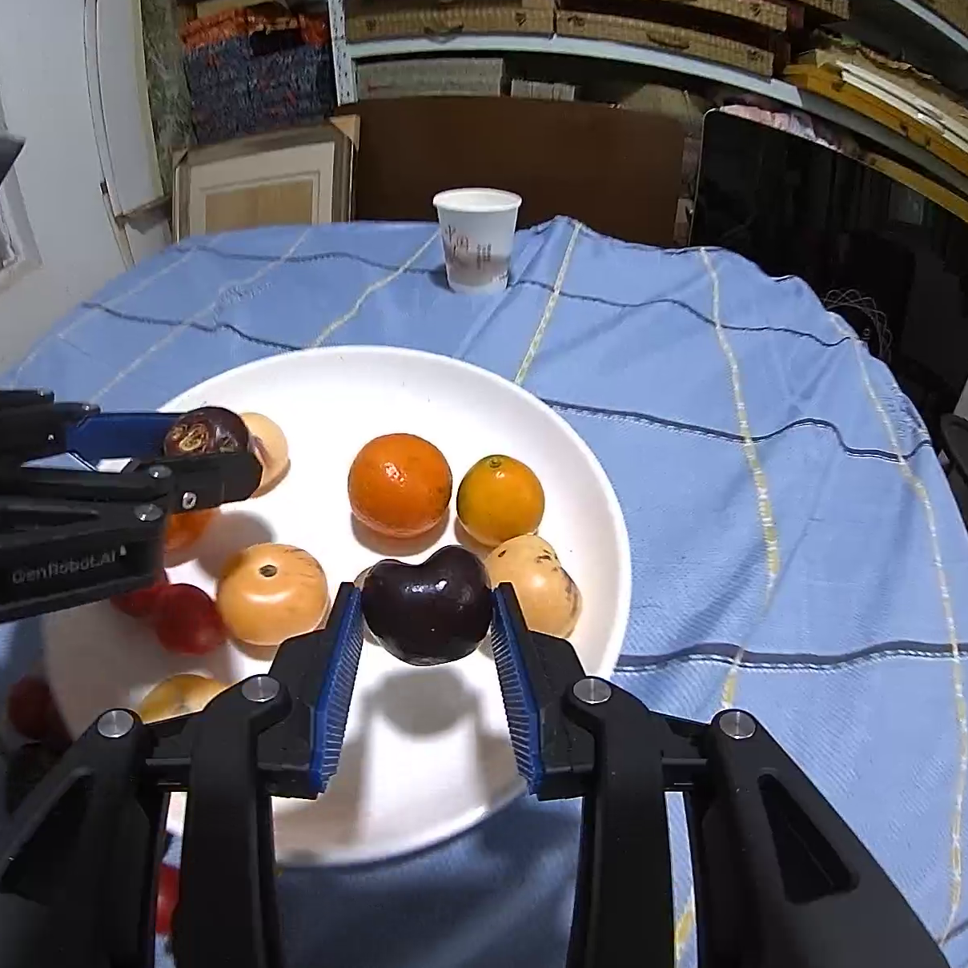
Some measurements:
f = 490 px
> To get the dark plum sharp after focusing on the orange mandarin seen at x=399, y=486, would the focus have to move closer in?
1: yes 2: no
1
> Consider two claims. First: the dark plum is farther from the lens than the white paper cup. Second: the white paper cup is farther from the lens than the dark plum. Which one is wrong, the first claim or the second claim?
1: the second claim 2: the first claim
2
